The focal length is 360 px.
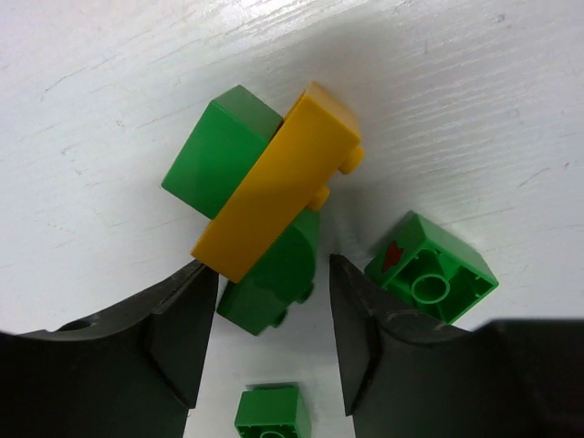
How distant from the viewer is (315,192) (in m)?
0.11

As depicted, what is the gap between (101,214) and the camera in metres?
0.15

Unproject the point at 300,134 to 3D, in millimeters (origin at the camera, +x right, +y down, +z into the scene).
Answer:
(4, -24, 99)

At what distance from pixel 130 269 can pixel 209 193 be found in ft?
0.27

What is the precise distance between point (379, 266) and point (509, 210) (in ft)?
0.17

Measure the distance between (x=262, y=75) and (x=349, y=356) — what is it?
0.09m

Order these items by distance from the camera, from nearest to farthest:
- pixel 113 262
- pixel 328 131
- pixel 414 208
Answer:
pixel 328 131
pixel 414 208
pixel 113 262

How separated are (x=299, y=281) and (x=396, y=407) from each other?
6.0 centimetres

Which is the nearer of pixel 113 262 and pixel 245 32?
pixel 245 32

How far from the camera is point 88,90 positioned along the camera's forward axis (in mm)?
128

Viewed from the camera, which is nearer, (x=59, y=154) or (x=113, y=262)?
(x=59, y=154)

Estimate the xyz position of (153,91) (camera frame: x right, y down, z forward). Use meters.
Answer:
(-0.046, -0.046, 0.126)

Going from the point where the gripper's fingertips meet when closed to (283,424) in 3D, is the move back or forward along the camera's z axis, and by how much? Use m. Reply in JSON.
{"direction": "forward", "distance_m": 0.021}

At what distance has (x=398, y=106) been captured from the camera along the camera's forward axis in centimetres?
11.8

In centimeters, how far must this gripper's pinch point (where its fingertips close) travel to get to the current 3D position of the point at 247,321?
2.9

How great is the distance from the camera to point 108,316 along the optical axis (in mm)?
82

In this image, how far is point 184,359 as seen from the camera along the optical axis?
10.1cm

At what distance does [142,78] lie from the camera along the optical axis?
4.88 inches

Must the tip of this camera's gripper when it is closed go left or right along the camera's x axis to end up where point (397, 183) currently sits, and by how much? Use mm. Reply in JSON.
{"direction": "right", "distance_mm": 46}

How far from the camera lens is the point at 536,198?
12.7 cm

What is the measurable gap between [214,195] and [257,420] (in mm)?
124

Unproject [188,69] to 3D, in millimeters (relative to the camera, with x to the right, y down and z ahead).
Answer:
(-33, -52, 121)

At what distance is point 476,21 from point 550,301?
0.376 ft

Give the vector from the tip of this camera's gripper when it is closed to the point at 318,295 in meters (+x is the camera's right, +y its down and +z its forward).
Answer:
(0.020, 0.016, 0.010)

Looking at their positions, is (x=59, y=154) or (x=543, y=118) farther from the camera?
(x=59, y=154)

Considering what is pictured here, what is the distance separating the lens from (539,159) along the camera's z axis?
0.12m

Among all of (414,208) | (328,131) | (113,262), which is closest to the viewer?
(328,131)
